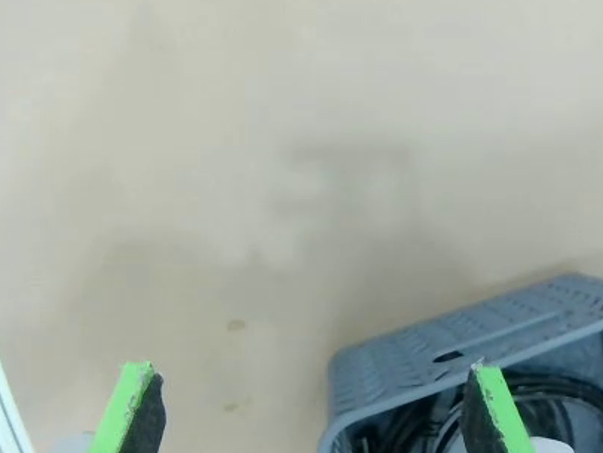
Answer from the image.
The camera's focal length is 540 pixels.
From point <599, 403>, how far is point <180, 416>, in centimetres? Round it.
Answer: 30 cm.
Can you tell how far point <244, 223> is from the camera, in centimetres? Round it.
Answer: 35 cm.
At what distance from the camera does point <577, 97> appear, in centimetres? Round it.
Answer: 34 cm.
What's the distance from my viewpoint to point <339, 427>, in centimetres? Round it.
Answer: 23 cm.
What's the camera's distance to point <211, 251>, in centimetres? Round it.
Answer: 35 cm.
